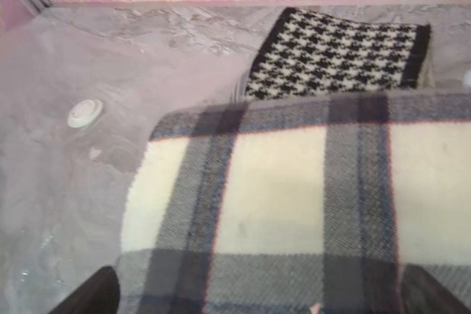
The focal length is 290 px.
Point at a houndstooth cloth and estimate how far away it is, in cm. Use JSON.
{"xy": [336, 56], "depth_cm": 38.9}
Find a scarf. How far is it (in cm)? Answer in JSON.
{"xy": [358, 206], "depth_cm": 19.1}
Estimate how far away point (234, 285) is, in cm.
19.2
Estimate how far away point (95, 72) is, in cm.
55.1
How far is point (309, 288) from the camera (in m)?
0.18
